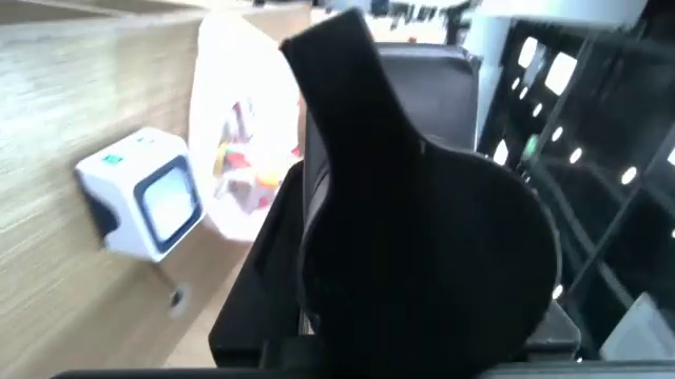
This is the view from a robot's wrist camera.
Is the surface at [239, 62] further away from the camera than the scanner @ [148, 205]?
yes
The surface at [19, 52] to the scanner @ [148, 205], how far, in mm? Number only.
153
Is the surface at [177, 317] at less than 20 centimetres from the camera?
no
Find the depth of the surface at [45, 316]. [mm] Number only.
317
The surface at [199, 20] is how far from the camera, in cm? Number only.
42.1
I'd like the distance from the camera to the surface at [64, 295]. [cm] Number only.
33.2
